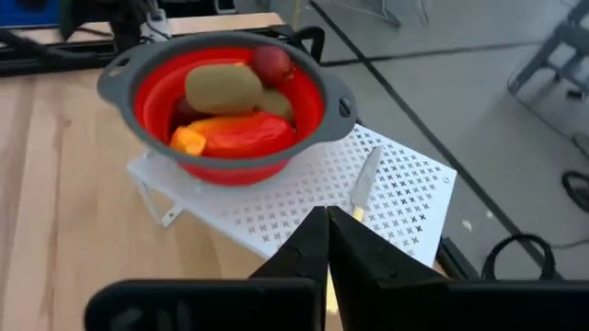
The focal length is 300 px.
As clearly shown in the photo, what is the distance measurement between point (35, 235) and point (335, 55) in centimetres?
234.4

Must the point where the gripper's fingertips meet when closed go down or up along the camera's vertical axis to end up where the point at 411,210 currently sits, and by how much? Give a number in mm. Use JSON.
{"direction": "down", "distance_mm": 29}

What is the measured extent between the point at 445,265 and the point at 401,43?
2642mm

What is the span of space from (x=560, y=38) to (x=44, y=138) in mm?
2915

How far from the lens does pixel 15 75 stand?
1.823ft

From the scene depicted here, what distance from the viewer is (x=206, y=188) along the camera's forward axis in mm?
306

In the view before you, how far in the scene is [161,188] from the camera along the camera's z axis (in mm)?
301

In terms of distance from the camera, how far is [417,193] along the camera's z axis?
0.339 meters

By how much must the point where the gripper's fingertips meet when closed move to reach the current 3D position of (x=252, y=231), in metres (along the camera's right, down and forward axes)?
(-0.052, 0.043, 0.175)

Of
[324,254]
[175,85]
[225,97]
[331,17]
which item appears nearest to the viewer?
[324,254]

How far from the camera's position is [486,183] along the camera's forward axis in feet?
5.673

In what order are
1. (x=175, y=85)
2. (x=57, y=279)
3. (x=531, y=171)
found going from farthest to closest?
(x=531, y=171), (x=57, y=279), (x=175, y=85)

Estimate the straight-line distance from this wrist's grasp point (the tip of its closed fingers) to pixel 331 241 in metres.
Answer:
0.025

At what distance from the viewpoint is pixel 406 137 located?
6.205ft

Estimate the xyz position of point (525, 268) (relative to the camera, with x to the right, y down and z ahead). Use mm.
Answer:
(1094, 488, 1398)

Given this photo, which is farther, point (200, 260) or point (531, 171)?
point (531, 171)

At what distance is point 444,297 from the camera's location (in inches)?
1.36

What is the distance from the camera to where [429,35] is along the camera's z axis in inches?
110.34

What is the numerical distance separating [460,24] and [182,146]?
3.640 metres

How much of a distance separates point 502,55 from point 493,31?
1.583 ft

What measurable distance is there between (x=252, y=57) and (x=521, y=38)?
12.469 feet

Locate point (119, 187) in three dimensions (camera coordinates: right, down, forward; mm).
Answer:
(-268, 31, 446)

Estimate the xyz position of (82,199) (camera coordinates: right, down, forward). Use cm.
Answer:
(-31.1, 4.7, 42.7)

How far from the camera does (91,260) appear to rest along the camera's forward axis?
1.235ft

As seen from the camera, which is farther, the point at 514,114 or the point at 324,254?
the point at 514,114

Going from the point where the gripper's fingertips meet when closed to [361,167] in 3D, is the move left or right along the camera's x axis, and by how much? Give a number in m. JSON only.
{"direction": "right", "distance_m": 0.067}

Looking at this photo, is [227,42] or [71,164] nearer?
[227,42]
